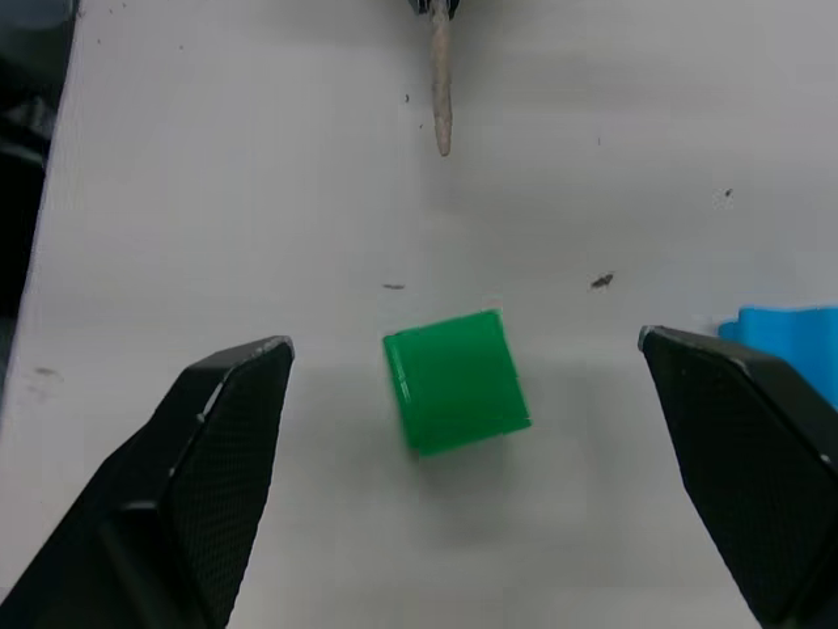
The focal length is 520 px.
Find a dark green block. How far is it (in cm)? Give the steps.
Pixel: (452, 370)
Edges: (437, 322), (471, 440)
Size in pixels = √((471 - 437)² + (440 - 322)²) = 123 px
Actual size ≈ 2.9 cm
Distance from the camera = focal length × actual size / size in pixels = 520 × 2.9 / 123 = 12.3 cm
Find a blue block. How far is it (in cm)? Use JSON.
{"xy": [801, 337], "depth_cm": 12.2}
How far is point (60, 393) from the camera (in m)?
0.134
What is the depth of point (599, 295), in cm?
14.4
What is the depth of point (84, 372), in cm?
13.5
